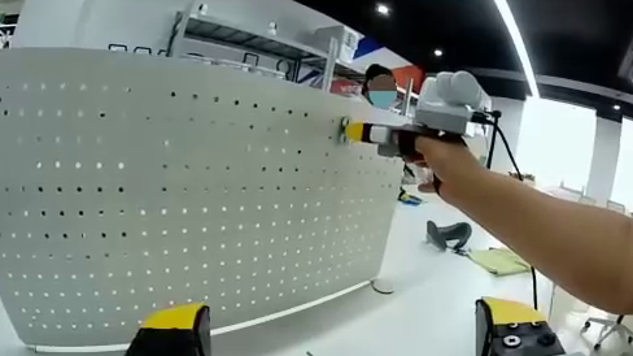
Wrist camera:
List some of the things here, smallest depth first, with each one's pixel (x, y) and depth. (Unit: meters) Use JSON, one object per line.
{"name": "yellow-green cloth", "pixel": [501, 260], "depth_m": 0.782}
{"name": "black plastic object", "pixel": [459, 233], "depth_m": 0.897}
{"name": "office chair", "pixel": [572, 194], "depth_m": 3.899}

